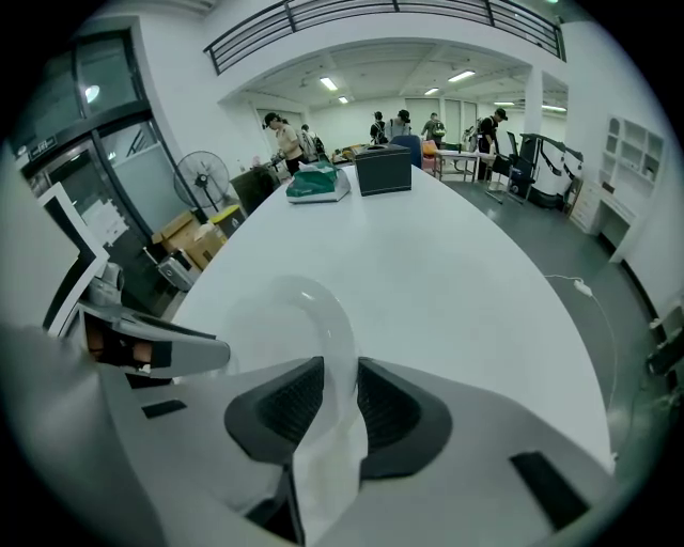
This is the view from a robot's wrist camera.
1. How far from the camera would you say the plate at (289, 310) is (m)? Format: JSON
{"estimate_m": 0.147}
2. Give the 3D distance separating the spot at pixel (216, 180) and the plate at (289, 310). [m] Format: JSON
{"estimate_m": 2.808}
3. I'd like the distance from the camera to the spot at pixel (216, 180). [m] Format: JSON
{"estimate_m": 1.765}
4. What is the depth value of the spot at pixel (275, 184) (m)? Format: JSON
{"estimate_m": 2.371}
